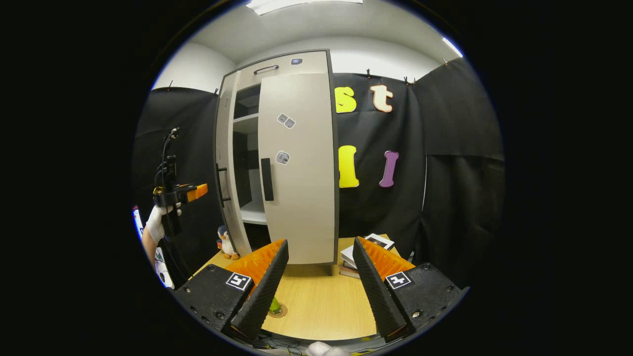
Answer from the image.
depth from camera for the point at (313, 86)
Use centimeters. Reply in plain English. Answer: The depth is 38.7 cm.
Okay, the point at (420, 126) versus the point at (367, 254): which one's closer to the camera? Reply in plain English. Answer: The point at (367, 254), by the look of it.
How much distance lies between the point at (420, 126) and the point at (262, 237), point to point (centimeters)? Reply in plain English. Answer: Around 137.7 cm.
Which is at a greater distance from the camera, the point at (262, 237) or the point at (347, 181)? Reply in plain English. Answer: The more distant is the point at (347, 181).
Estimate how far from the lens the point at (250, 154) is. Use centimeters. Reply in plain English. Answer: Depth: 72.9 cm.
Using depth, how far is the point at (357, 93) from the point at (347, 181) (centimeters)? Reply in plain English. Answer: Close to 79.0 cm.
Q: distance between the point at (367, 254) and the point at (313, 86) (centimeters)? Reply in plain English. Answer: My estimate is 54.5 cm.
Give me the range from the camera to the point at (357, 93). Use centimeters. Reply in plain English. Answer: About 85.7 cm from the camera.
